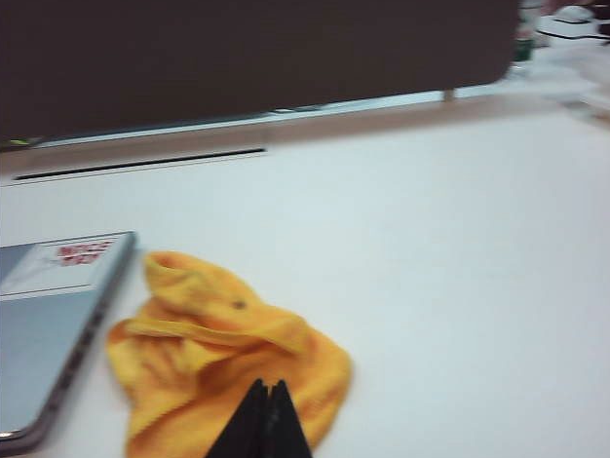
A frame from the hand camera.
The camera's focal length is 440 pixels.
the white sticker at column 71, row 255 vs the rag at column 219, row 370 depth delta:
14.2 cm
camera-to-point column 409, row 60 distance:
69.5 cm
far object point column 19, row 40 vs point column 183, row 436:
point column 19, row 40
point column 368, row 294 depth (from camera):
35.7 cm
